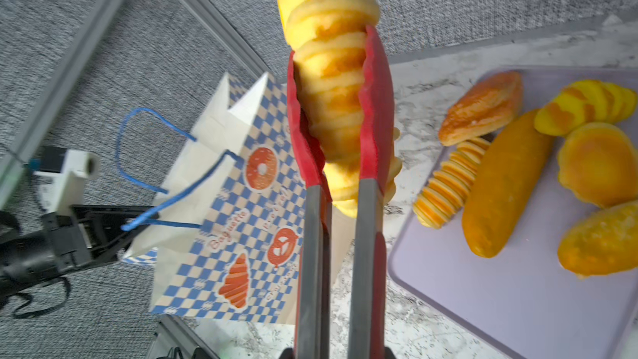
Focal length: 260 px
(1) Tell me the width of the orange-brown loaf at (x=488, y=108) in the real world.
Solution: ~7.5 cm
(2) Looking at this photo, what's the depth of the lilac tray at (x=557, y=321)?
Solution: ~30.3 cm
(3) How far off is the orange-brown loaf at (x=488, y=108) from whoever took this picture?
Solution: ~38.1 cm
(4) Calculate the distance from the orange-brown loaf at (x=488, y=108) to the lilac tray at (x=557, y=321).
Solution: ~27.8 cm
